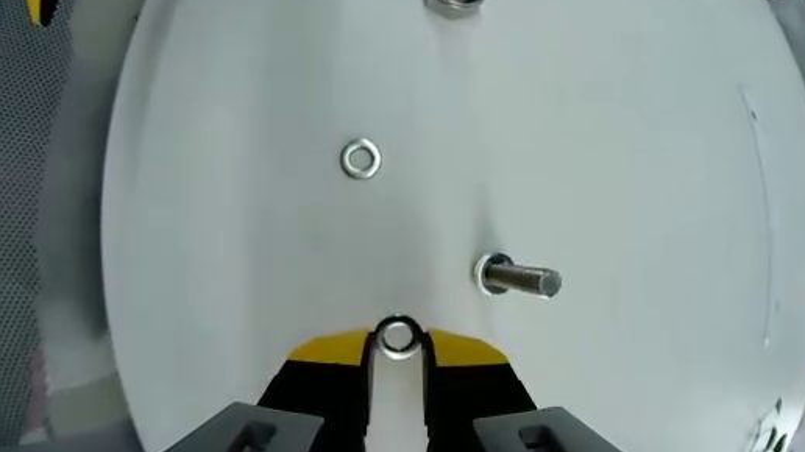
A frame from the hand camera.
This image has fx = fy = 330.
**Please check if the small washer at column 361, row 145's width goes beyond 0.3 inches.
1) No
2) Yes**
2)

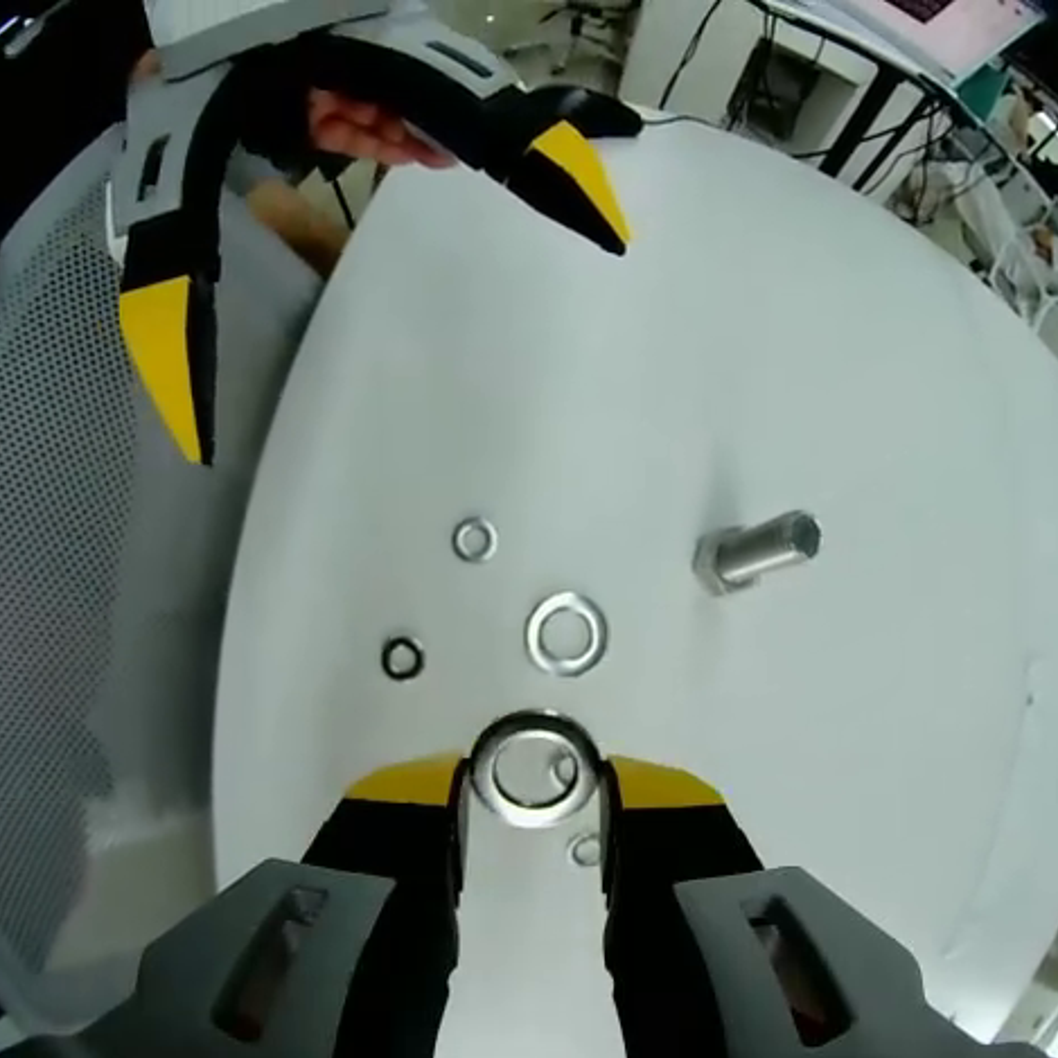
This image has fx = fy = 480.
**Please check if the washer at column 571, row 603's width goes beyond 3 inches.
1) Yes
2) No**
2)

